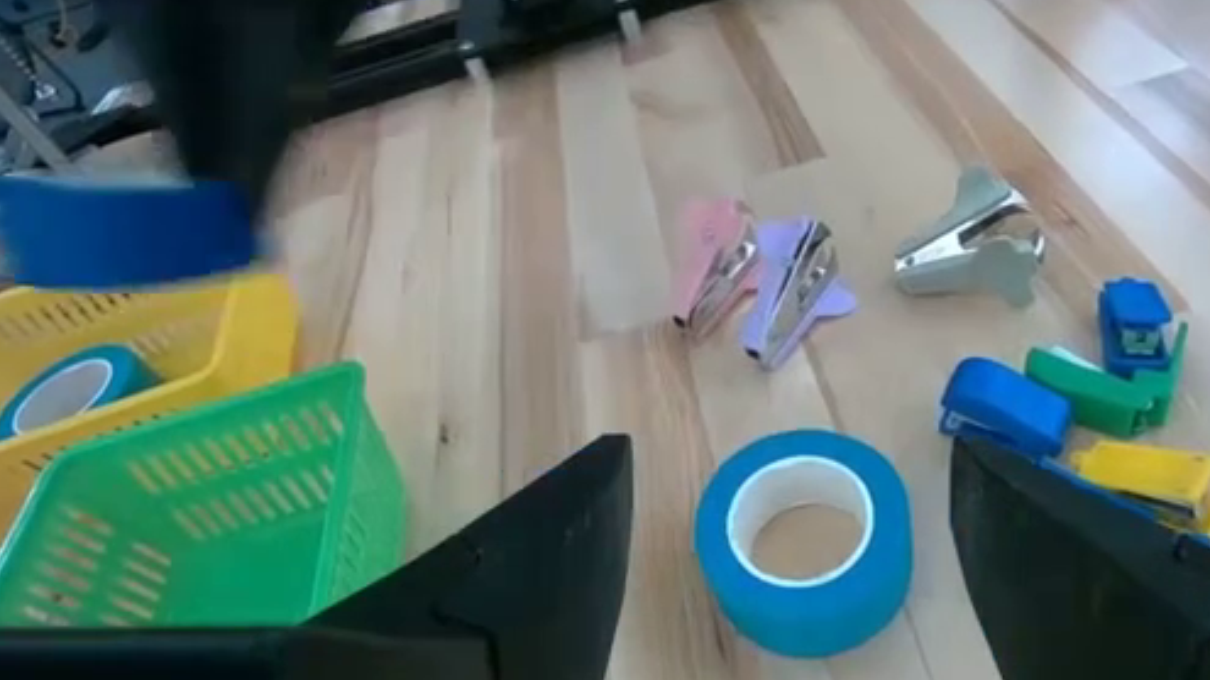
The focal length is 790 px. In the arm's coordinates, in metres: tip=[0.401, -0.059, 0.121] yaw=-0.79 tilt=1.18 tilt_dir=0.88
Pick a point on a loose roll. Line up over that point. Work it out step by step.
Loose roll: at (803, 532)
Where the gripper would land: below the image
Offset right in the image ≈ -0.015 m
Offset up in the image ≈ 0.073 m
Image right, in the arm's axes = (cos(yaw), sin(yaw)) = (cos(-0.79), sin(-0.79)) = (0.704, -0.710)
Image up, in the arm's axes = (-sin(yaw), cos(yaw)) = (0.710, 0.704)
Move = offset right × image right + offset up × image up = -0.015 × (0.704, -0.710) + 0.073 × (0.710, 0.704) = (0.041, 0.062) m
Target = tip + move = (0.401, -0.059) + (0.041, 0.062) = (0.442, 0.003) m
Length of the move = √(0.041² + 0.062²) = 0.074 m
Lined up before moving (within 0.02 m)? 0.074 ≥ 0.02, so no
